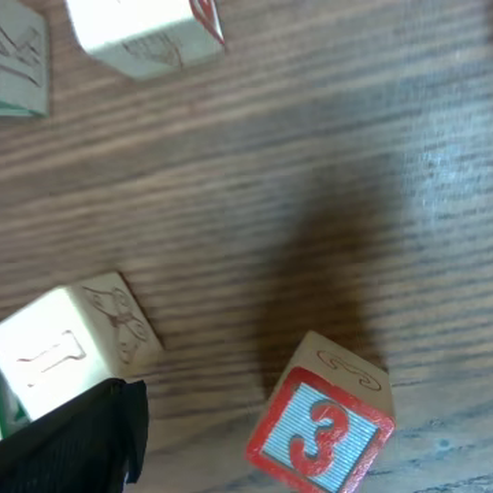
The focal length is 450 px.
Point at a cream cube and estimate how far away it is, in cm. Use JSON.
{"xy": [149, 36], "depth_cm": 11.2}
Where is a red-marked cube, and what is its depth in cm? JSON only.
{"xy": [326, 426], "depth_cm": 10.8}
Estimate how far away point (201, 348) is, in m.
0.146
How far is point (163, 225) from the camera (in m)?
0.143
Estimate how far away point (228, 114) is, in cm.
13.8
